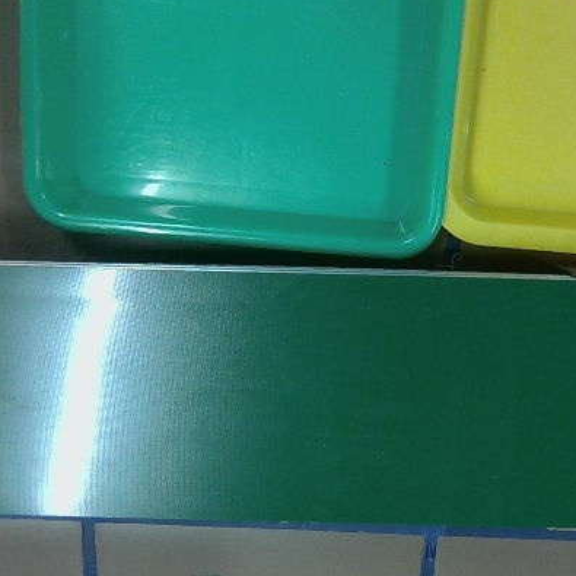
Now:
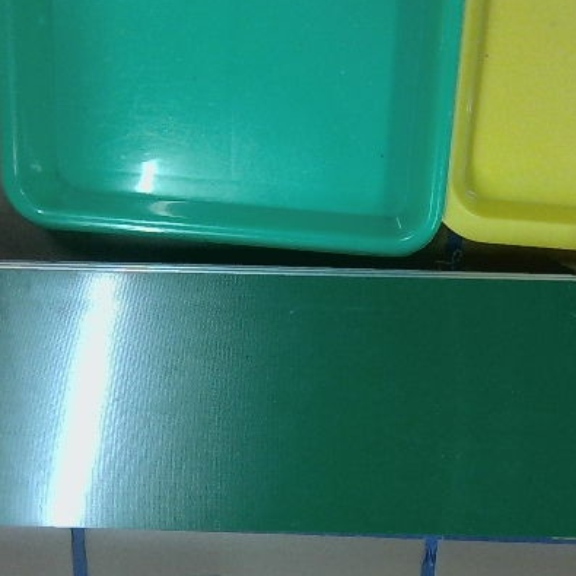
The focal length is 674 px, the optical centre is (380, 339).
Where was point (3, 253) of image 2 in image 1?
[22, 254]
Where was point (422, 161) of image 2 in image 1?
[423, 168]
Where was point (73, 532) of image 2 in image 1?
[83, 527]
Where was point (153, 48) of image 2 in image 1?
[169, 62]
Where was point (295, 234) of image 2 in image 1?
[302, 236]
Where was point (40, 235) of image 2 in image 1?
[59, 237]
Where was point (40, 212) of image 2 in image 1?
[60, 215]
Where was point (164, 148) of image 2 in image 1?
[179, 155]
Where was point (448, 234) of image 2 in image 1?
[447, 237]
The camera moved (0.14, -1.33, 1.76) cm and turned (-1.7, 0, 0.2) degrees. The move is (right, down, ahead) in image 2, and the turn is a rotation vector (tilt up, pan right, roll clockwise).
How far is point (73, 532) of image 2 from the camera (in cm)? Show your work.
Same point in image 1: (83, 527)
Lens distortion: small
With the camera's turn undone = (83, 527) rotated by (1.7, 0, -0.2) degrees = (86, 507)
Parallax in y = 507 − 532 = -25 px
Pixels from centre = 507 − 339 = 168 px
Depth = (focal length × move down − pixels from centre × move ahead) ÷ parallax = (674 × (-1.33) − 168 × 1.76) ÷ (-25) = (-896.42 − 295.68) ÷ (-25) = -1192.1 ÷ (-25) = 47.7 cm
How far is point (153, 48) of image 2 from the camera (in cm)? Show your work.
Same point in image 1: (169, 62)
Lens distortion: small
With the camera's turn undone = (169, 62) rotated by (1.7, 0, -0.2) degrees = (165, 39)
Parallax in x = 165 − 153 = 12 px
Pixels from centre = 165 − 380 = -215 px
Depth = (focal length × move right − pixels from centre × move ahead) ÷ parallax = (674 × 0.14 − (-215) × 1.76) ÷ 12 = (94.36 − (-378.4)) ÷ 12 = 472.76 ÷ 12 = 39.4 cm
